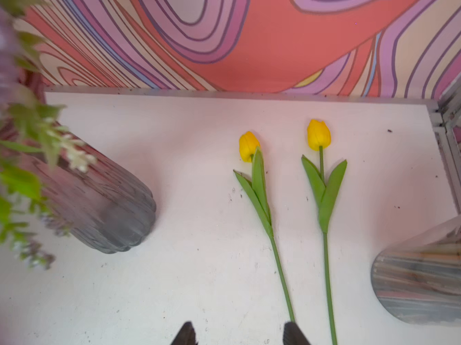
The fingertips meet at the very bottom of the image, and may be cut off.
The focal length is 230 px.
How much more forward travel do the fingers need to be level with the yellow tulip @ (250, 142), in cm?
30 centimeters
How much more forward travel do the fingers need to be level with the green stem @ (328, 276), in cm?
16 centimeters
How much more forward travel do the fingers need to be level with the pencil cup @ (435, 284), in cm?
9 centimeters
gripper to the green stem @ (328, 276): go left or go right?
right
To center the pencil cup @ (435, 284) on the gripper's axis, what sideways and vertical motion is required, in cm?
right by 17 centimeters, down by 6 centimeters
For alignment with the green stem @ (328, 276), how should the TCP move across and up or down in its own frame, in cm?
right by 11 centimeters, down by 12 centimeters
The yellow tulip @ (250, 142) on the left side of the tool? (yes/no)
no
